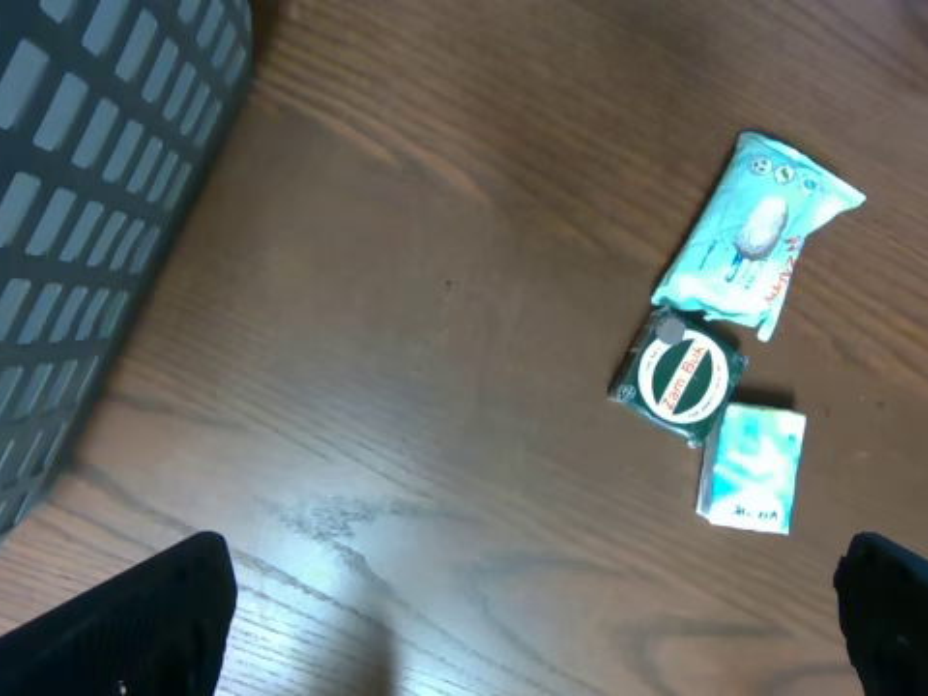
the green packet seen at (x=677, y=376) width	6.7 cm
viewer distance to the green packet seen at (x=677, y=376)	37.7 cm
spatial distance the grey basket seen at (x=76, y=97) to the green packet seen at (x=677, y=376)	31.2 cm
